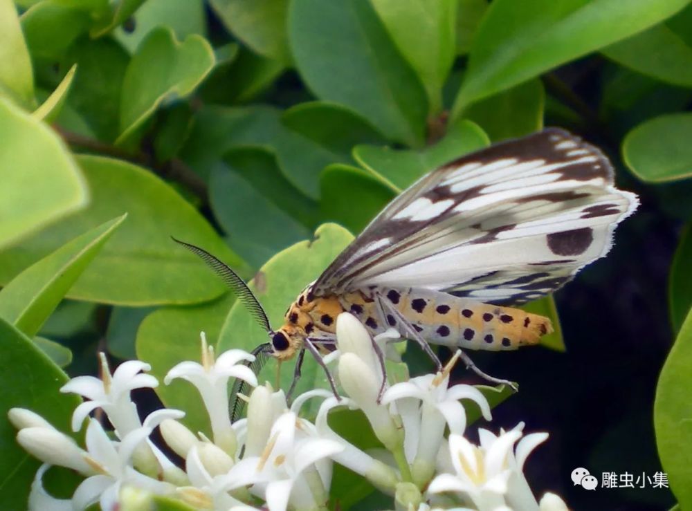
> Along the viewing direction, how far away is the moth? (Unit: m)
~0.086 metres
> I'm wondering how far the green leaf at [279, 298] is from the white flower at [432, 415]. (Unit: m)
~0.019 metres
